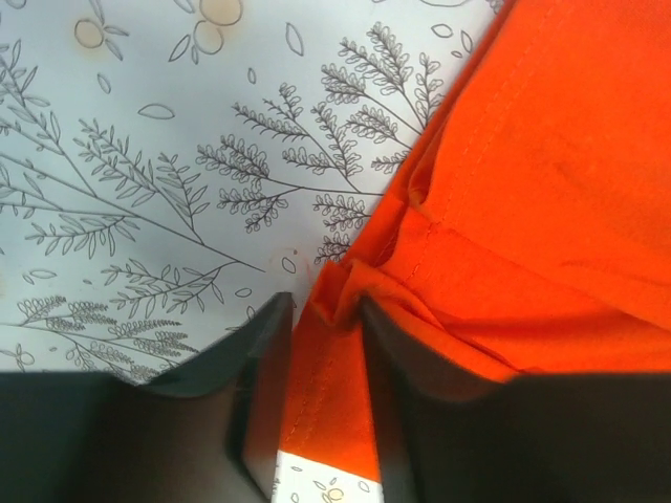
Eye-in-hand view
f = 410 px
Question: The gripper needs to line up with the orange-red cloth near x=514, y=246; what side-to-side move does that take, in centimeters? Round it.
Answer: Right by 7 centimeters

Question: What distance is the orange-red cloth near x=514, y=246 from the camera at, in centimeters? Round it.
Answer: 15 centimeters

